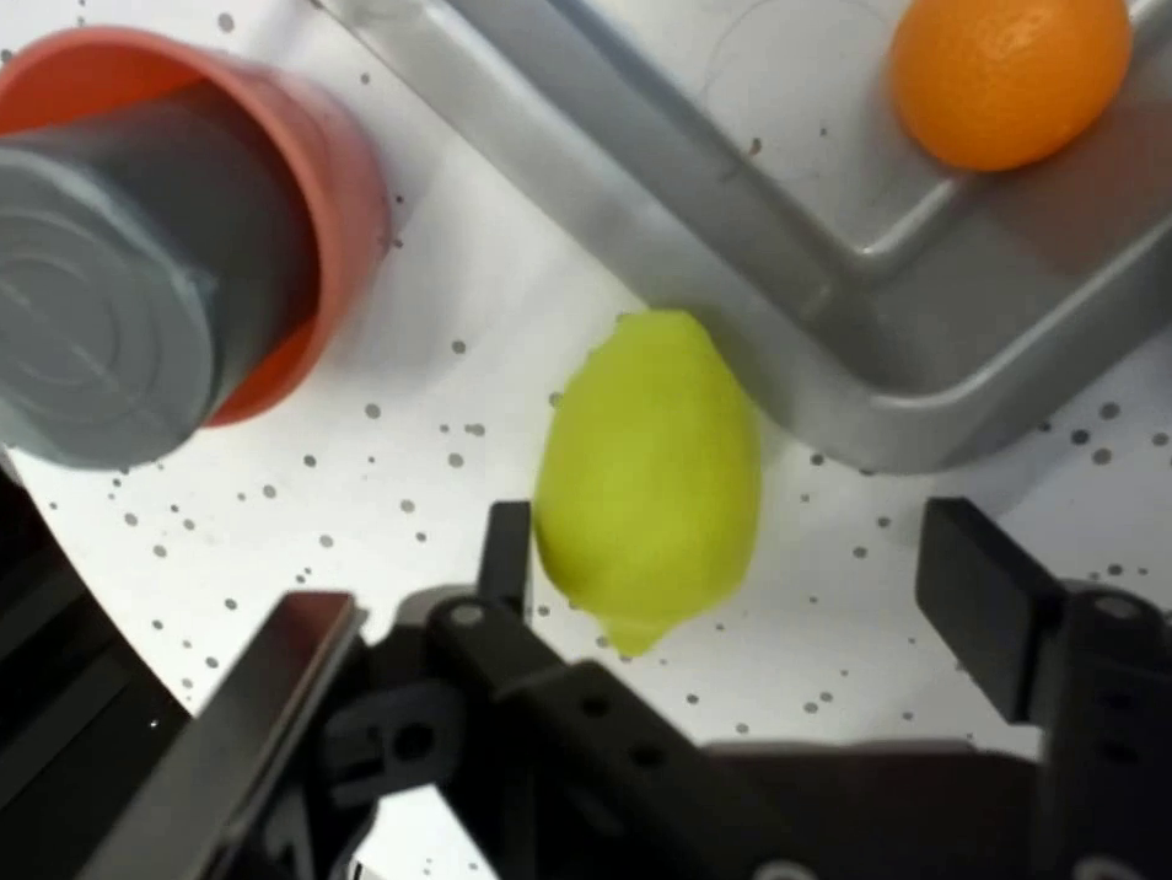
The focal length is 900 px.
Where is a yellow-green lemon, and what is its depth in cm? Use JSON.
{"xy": [650, 472], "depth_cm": 14.1}
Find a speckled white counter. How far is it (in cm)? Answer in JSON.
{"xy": [289, 541], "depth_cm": 20.1}
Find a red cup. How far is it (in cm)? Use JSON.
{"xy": [338, 208], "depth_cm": 13.2}
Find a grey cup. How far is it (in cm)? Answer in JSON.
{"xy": [57, 294], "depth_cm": 10.9}
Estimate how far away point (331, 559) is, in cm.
20.1
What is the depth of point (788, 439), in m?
0.169
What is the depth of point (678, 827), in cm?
7.5
